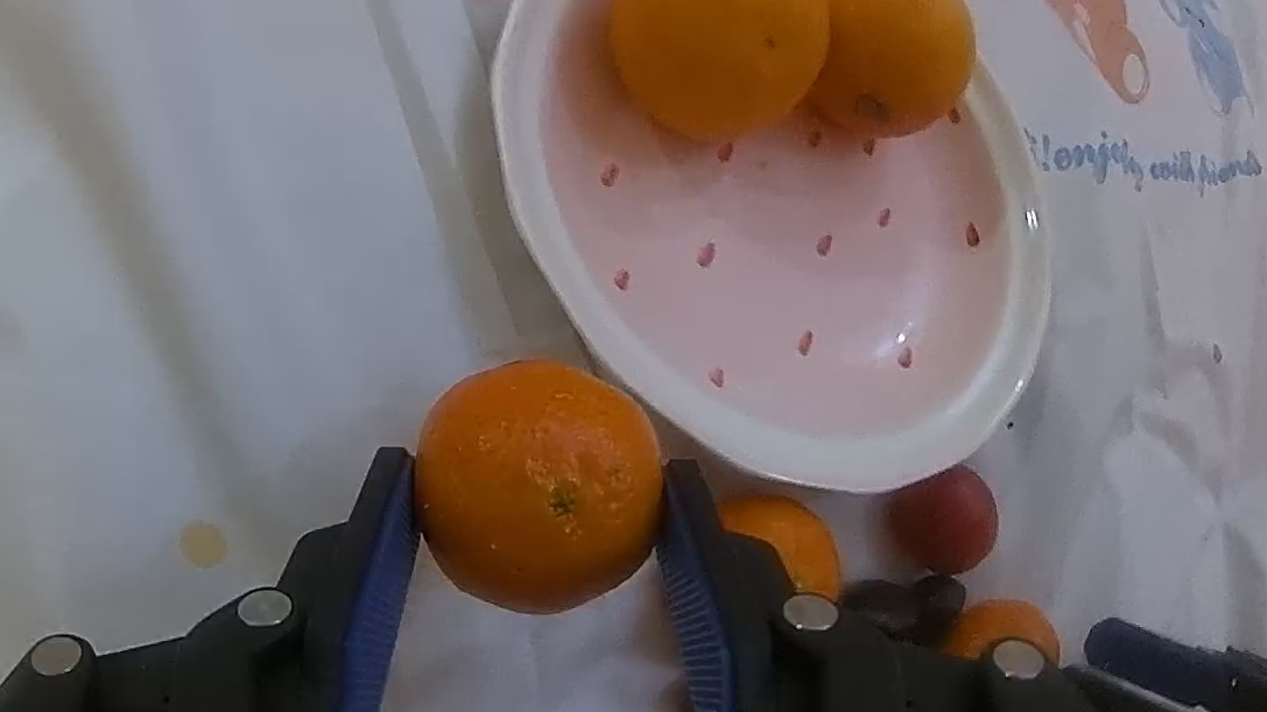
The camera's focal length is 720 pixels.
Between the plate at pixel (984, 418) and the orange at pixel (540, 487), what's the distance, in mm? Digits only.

156

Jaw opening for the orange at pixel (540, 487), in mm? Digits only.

39

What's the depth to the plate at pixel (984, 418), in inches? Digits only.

7.2

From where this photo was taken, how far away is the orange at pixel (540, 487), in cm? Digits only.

10.3

